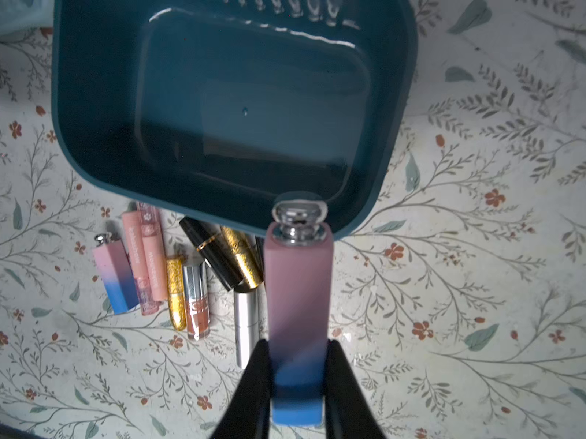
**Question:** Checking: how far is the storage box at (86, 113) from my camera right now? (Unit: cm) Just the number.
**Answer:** 19.6

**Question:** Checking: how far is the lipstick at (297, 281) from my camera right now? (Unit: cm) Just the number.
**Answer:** 6.9

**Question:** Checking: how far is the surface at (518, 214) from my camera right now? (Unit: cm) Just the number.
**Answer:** 19.9

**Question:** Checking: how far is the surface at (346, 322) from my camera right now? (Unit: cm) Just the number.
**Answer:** 24.2

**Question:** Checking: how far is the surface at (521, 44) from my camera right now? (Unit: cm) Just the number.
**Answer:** 18.1

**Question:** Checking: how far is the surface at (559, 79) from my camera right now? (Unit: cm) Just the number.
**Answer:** 18.0

